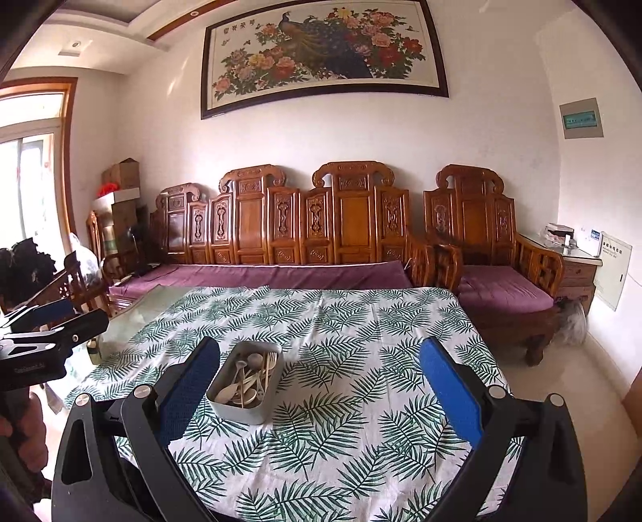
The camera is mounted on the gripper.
So which is further, pixel (474, 90) or pixel (158, 246)?
Pixel (158, 246)
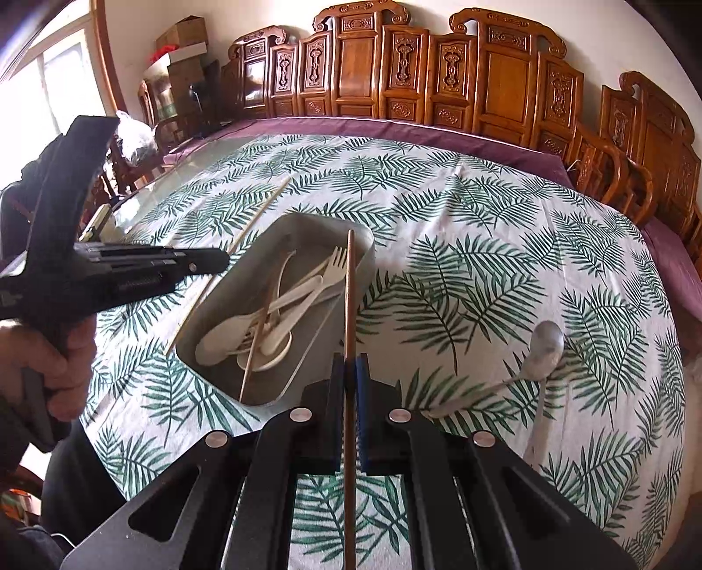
So which is further, pixel (441, 275) or pixel (216, 343)?
Pixel (441, 275)
